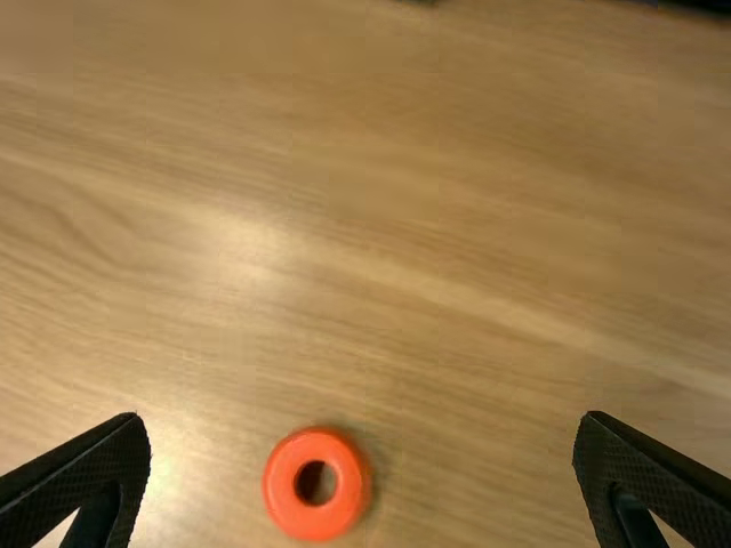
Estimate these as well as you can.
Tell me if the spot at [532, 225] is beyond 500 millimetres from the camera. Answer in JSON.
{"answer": false}
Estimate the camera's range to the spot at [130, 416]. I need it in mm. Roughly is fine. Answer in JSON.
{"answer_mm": 91}
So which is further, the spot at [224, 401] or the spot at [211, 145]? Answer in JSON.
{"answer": "spot at [211, 145]"}
